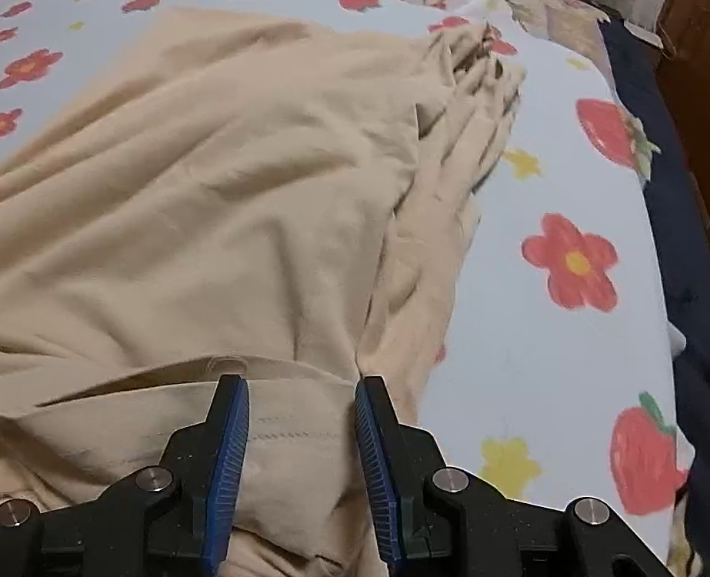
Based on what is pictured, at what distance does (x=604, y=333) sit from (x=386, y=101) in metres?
0.143

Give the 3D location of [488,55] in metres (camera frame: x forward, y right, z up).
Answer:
(0.268, 0.089, 0.146)

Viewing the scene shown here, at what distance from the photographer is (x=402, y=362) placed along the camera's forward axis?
6.12 inches

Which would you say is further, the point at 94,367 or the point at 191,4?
the point at 191,4

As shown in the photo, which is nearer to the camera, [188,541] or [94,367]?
[188,541]

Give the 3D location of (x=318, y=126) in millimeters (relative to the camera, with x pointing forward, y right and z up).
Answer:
(193, -14, 68)

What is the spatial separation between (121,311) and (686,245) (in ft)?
2.402

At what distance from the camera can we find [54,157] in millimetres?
182

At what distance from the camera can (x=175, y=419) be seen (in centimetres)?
12.0

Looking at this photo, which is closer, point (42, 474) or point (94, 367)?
point (42, 474)

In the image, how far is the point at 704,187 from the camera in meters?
1.182

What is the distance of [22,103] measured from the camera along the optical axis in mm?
227

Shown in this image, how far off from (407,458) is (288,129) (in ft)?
0.487

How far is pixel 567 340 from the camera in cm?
17.9

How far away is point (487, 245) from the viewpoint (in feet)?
0.654

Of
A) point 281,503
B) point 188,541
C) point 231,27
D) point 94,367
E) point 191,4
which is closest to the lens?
point 188,541

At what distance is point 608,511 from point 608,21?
56.99 inches

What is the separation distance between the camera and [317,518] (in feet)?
0.367

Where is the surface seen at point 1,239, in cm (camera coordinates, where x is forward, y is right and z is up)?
(15.5, -14.4, 1.9)

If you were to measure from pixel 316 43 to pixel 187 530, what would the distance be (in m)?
0.269

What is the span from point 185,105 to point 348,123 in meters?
0.080

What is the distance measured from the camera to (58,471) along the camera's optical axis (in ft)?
0.364

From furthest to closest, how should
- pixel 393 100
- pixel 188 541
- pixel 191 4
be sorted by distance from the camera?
pixel 191 4, pixel 393 100, pixel 188 541
